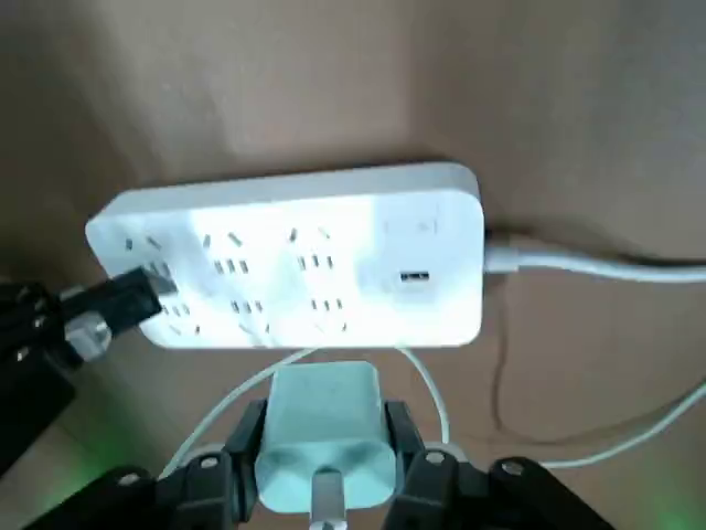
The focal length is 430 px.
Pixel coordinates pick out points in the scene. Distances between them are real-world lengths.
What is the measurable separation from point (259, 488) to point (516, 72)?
17.3 cm

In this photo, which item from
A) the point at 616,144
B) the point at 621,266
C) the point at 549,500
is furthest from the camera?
the point at 621,266

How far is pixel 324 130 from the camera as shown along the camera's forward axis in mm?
185

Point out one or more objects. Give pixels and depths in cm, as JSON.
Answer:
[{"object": "phone charger", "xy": [322, 436], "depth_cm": 12.9}]

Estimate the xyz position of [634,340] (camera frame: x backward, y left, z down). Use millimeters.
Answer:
(-239, -158, 42)

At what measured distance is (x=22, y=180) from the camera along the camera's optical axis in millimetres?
215

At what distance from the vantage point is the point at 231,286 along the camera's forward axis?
0.207 m

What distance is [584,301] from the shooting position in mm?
226

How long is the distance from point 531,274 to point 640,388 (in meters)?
0.119

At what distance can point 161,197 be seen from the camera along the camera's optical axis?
0.654 ft

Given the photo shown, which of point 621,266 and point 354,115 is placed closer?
point 354,115

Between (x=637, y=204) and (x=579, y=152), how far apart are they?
39 millimetres

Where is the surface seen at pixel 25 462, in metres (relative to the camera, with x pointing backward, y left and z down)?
(-0.410, 0.317, 0.188)

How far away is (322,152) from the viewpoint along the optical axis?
0.625 ft

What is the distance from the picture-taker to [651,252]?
0.204 m

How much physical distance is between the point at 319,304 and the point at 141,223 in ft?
0.292

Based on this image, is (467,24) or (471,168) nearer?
(467,24)

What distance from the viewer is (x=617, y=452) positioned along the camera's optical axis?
0.302 meters
